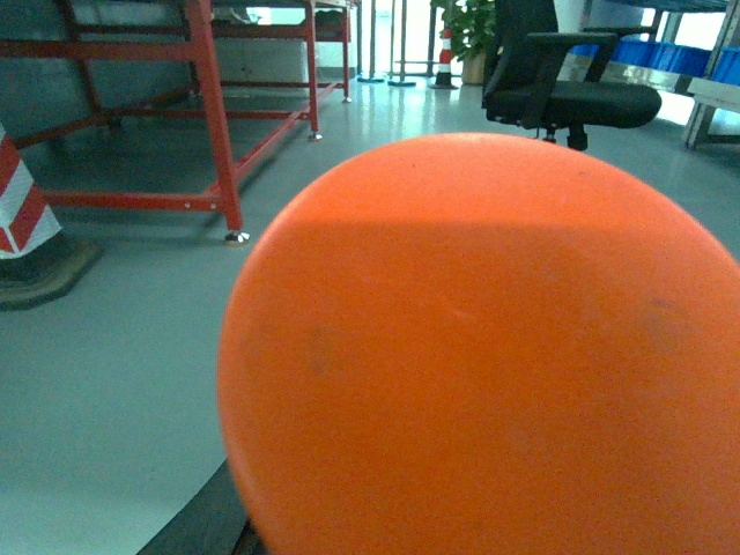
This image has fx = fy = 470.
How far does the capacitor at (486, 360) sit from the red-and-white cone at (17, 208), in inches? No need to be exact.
Just about 58 in.

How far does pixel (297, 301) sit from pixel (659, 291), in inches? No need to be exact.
Just about 2 in.

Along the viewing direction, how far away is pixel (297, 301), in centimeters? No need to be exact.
Approximately 6 cm.

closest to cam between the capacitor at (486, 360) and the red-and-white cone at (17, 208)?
The capacitor, by the look of it.

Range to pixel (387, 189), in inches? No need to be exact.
The camera is 3 in from pixel (387, 189).

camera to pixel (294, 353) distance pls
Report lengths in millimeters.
62 mm from the camera.

